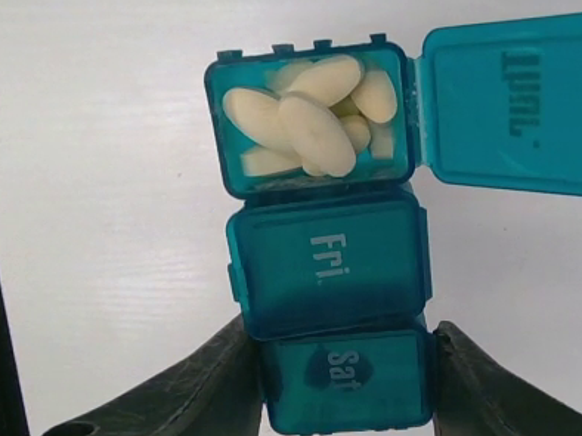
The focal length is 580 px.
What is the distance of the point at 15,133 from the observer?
9.98 inches

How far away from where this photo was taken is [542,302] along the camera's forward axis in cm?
25.2

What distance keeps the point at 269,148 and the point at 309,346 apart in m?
0.042

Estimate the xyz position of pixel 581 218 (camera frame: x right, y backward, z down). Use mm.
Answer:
(128, -243, 0)

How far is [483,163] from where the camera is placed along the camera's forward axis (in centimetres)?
10.0

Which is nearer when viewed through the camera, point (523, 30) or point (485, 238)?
point (523, 30)

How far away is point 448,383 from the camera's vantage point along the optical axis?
0.368 feet

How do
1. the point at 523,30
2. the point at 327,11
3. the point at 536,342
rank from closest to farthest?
1. the point at 523,30
2. the point at 327,11
3. the point at 536,342

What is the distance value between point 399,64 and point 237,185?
38 mm

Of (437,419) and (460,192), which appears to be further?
(460,192)

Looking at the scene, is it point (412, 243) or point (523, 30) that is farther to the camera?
point (412, 243)

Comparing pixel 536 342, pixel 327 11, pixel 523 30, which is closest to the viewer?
pixel 523 30

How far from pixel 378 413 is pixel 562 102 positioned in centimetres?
7.3

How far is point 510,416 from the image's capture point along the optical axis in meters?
0.078

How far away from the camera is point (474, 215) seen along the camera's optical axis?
24.7 cm

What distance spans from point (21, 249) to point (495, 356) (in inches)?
8.59

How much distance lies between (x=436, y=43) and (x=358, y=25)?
0.141 meters

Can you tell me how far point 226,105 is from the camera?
109mm

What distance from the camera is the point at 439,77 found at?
10.3 cm

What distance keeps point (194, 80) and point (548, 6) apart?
0.479 ft

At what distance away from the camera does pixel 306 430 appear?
12.7 centimetres

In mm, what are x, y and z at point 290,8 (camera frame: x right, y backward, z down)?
(0, -235, -82)

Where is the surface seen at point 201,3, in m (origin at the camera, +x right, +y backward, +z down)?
(-0.034, -0.237, -0.083)
